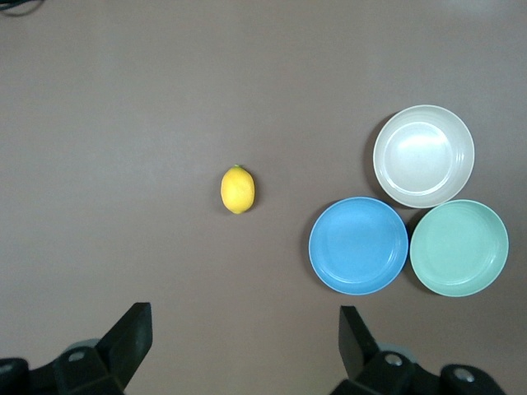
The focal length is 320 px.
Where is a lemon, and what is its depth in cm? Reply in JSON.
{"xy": [236, 181], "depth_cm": 56.6}
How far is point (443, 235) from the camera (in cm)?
64.3
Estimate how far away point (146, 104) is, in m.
0.624
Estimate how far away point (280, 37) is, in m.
0.613
